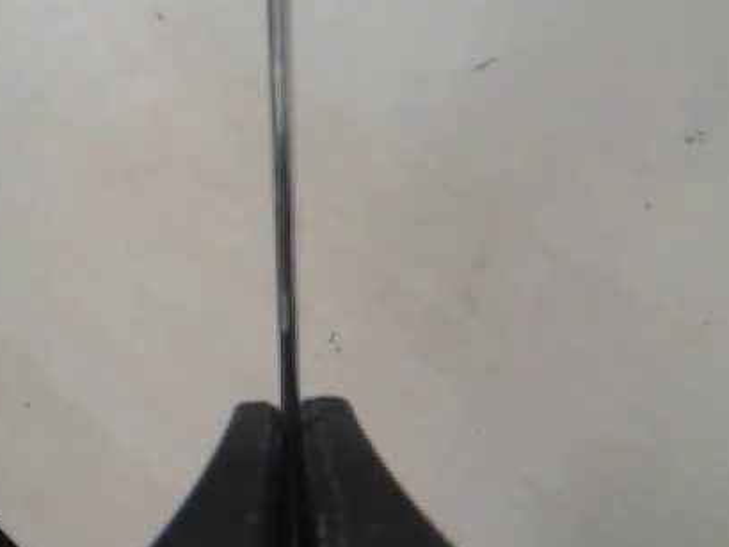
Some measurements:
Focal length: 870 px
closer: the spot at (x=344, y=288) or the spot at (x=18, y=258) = The spot at (x=344, y=288)
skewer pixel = (x=281, y=162)
